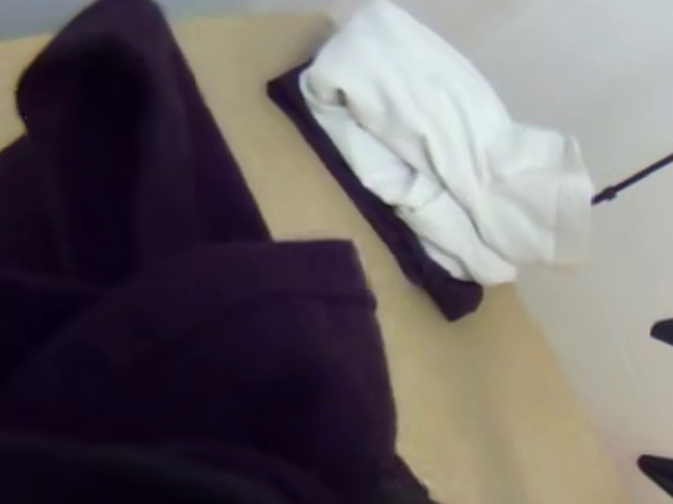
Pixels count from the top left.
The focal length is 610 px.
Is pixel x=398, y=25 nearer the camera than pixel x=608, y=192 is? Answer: yep
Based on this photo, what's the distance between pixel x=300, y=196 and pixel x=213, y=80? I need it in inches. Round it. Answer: about 5 inches
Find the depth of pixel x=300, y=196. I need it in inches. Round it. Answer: about 19 inches
